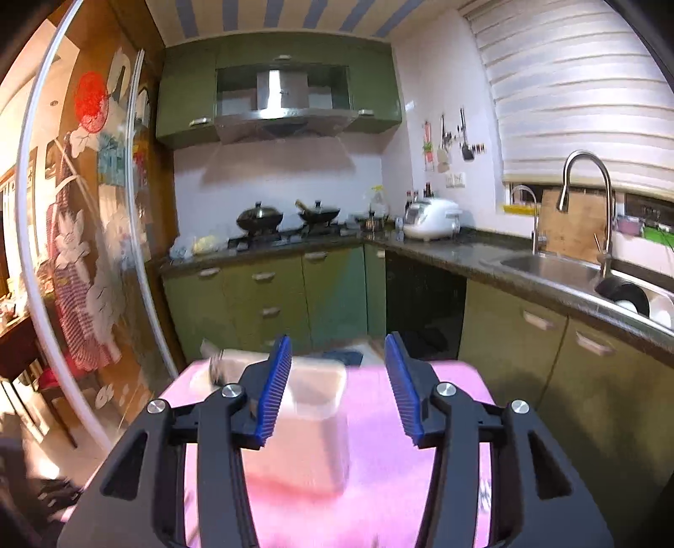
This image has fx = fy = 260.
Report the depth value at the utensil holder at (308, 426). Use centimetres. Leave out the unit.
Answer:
16.9
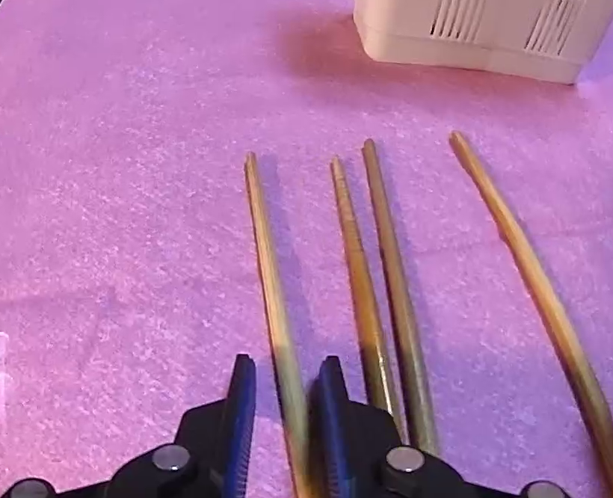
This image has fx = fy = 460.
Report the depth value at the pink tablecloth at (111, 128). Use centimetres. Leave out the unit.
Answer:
17.6
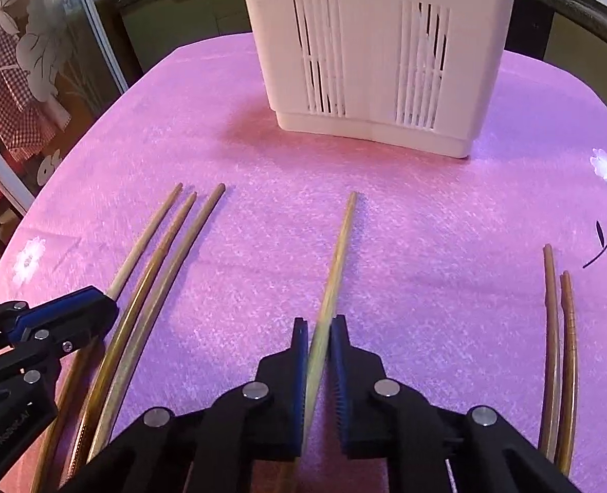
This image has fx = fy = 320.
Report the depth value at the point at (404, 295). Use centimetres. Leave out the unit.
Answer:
13.3
